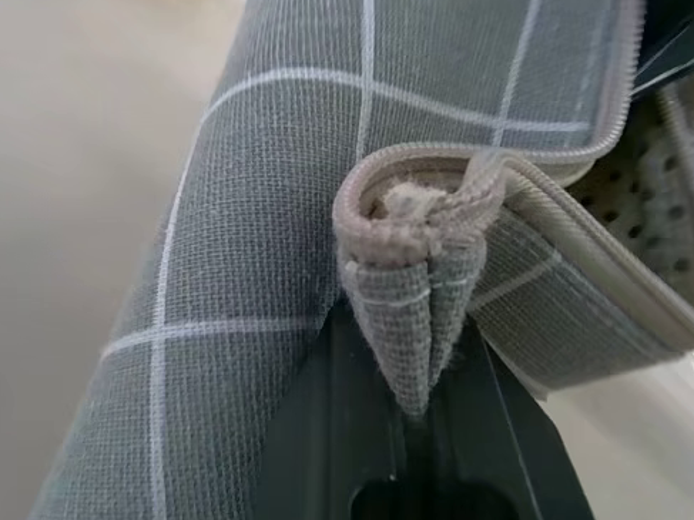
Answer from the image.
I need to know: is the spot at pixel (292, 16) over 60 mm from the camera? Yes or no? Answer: yes
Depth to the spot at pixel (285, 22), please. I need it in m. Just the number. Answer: 0.105
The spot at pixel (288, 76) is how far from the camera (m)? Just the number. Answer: 0.101
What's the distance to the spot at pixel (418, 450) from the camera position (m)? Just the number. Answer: 0.062
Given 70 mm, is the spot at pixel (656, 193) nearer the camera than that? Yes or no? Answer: no
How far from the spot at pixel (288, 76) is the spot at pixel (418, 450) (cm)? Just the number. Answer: 6.9
